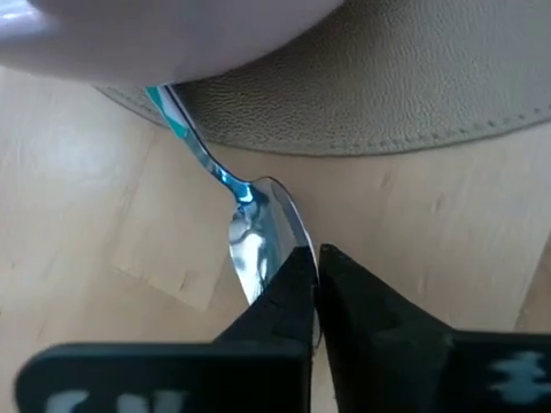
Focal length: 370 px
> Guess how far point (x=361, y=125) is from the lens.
13.0 centimeters.
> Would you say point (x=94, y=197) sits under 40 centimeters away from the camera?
Yes.
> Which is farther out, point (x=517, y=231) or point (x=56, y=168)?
Point (x=56, y=168).
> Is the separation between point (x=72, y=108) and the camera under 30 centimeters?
Yes.
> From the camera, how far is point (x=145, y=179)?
15.2 centimeters.
